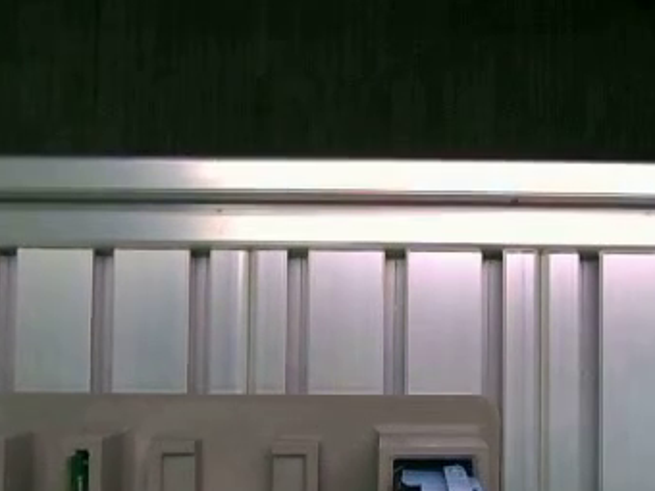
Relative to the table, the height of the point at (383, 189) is 0.0 centimeters.
